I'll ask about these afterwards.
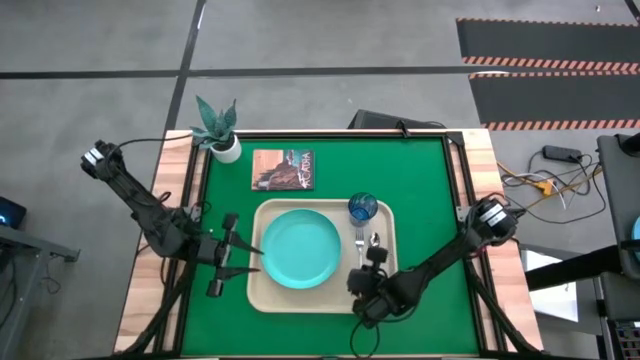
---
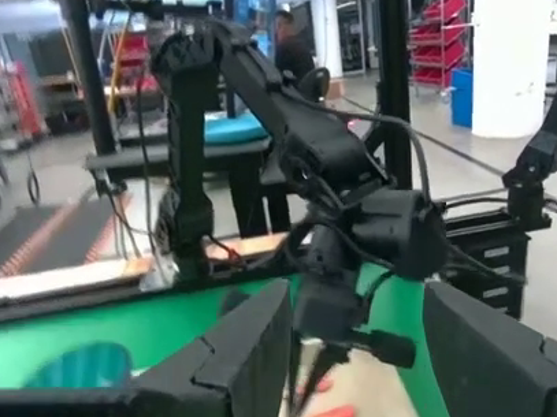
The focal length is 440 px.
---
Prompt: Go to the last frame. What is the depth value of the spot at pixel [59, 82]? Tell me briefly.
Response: Roughly 16.9 feet.

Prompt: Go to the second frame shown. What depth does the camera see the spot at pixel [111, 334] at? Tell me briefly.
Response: Roughly 2.2 feet from the viewpoint.

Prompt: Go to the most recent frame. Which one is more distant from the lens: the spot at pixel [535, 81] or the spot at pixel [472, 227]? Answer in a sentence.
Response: The spot at pixel [535, 81] sits farther back.

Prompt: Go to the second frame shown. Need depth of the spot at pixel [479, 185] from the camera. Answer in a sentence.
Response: The spot at pixel [479, 185] sits about 10.9 feet away.

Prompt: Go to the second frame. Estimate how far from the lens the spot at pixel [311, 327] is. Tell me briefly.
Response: About 1.2 feet.

